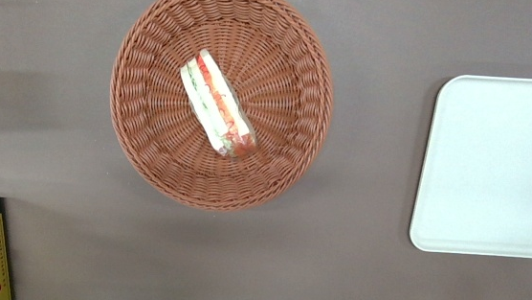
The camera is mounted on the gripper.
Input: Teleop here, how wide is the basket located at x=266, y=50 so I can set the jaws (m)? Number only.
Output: 0.291
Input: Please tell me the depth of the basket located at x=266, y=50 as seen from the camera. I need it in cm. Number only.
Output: 50.7
